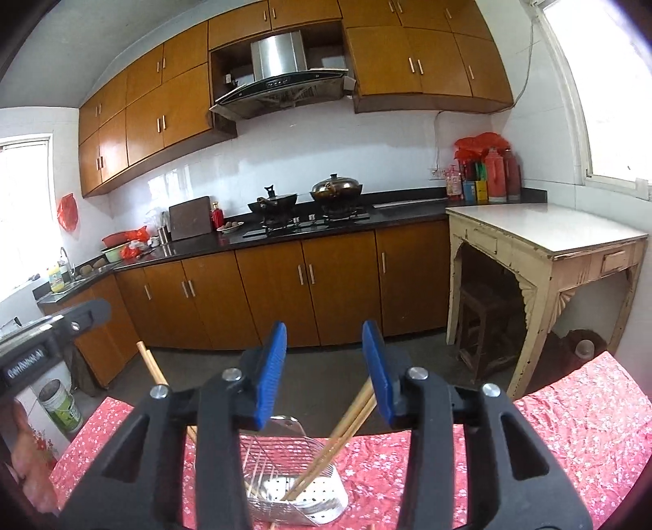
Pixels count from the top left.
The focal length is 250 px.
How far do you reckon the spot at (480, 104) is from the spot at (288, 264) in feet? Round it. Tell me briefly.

Roughly 6 feet in a straight line.

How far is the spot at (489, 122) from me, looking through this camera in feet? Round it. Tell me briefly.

About 5 feet from the camera.

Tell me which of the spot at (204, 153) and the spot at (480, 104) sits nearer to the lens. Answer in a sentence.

Pretty sure it's the spot at (480, 104).

